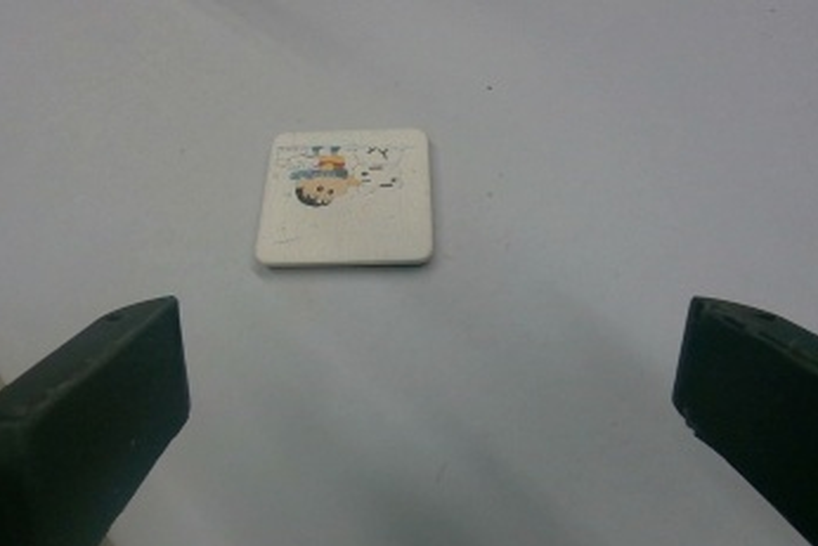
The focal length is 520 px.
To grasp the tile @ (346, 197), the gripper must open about 5.8 centimetres.
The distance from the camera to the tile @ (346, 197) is 17.6 centimetres.
